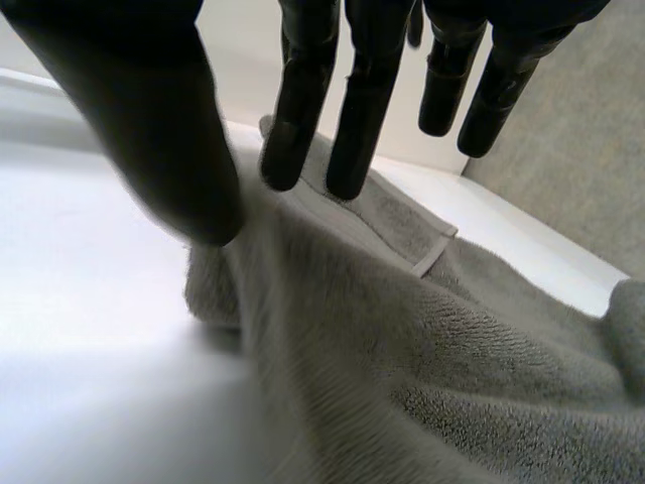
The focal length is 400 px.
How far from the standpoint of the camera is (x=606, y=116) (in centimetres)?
66.6

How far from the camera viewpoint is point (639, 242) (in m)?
0.611

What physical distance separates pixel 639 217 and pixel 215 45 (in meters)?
0.693

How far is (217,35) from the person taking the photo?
557mm

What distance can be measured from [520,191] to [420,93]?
0.281 meters

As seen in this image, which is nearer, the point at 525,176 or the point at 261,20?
the point at 261,20

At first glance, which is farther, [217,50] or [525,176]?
[525,176]

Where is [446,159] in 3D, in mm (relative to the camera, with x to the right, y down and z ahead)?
(277, -171, 860)

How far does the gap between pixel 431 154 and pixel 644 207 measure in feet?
1.221

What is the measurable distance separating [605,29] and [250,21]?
1.983 feet

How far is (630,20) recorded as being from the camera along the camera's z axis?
2.124 ft

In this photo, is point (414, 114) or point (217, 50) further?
point (414, 114)

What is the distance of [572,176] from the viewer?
704mm

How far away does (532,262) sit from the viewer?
51.1 cm

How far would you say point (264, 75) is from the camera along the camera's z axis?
0.614 m

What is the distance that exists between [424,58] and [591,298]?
0.482m

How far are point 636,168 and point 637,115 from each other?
0.086 metres

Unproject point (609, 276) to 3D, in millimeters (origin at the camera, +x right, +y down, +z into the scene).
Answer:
(425, 56, 576)

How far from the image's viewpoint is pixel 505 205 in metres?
0.774

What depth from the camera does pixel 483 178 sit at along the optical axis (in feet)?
2.850

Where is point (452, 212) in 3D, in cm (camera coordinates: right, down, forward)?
(20.0, -4.0, 59.6)
